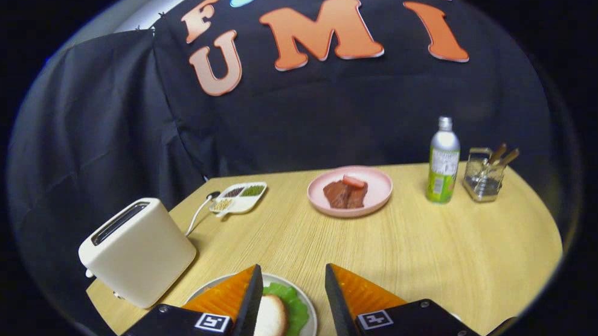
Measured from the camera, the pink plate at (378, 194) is 39.8 cm away.
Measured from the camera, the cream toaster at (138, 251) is 20.7 cm away.
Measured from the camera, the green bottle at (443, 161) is 28.2 cm away.
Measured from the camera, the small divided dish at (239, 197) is 51.2 cm away.
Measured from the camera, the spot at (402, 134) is 55.9 cm away.
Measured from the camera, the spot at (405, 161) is 59.7 cm away.
